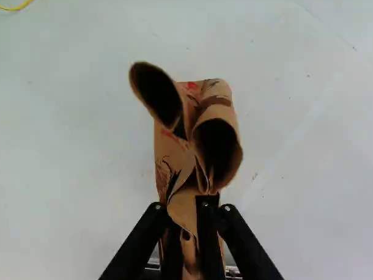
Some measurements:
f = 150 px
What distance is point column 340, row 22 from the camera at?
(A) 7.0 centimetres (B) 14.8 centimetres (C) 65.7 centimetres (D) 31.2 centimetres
(C) 65.7 centimetres
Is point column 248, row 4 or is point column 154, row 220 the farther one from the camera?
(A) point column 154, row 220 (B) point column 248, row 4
(B) point column 248, row 4
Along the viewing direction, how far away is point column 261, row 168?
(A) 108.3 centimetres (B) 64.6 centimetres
(B) 64.6 centimetres
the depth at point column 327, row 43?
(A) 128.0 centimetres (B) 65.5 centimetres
(B) 65.5 centimetres
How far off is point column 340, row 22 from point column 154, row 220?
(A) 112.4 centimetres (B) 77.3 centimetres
(A) 112.4 centimetres
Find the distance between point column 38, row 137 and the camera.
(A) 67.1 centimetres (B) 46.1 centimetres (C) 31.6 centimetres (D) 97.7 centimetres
(A) 67.1 centimetres
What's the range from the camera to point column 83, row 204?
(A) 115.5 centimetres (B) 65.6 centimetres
(B) 65.6 centimetres
